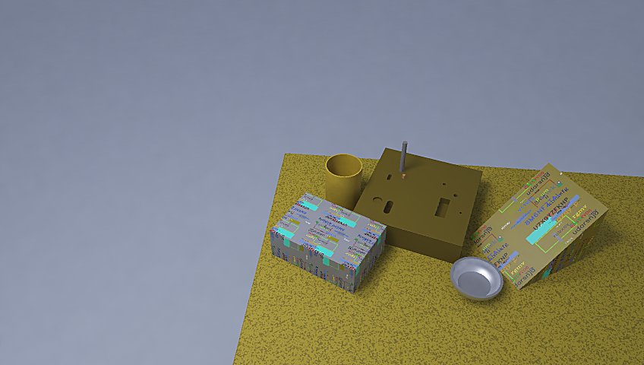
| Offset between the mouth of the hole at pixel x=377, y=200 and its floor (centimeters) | 0.4 cm |
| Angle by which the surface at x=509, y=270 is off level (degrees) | 39 degrees |
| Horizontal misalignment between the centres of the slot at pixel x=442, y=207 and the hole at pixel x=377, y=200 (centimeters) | 11.9 cm |
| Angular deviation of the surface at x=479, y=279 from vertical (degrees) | 90 degrees |
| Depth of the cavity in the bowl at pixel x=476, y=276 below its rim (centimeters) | 2.0 cm |
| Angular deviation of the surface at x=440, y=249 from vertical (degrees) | 0 degrees |
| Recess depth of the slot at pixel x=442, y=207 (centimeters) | 1.2 cm |
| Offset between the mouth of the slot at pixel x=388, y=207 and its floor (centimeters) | 1.8 cm |
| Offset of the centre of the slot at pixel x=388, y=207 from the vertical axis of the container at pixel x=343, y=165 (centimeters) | 10.5 cm |
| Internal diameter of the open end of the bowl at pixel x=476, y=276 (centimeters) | 7.8 cm |
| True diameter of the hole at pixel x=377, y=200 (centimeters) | 1.8 cm |
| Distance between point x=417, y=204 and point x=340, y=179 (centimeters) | 14.8 cm |
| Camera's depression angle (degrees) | 42 degrees |
